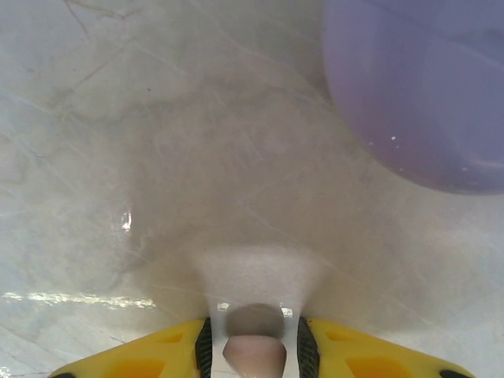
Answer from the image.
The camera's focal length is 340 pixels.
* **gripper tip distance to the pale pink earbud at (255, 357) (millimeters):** 7
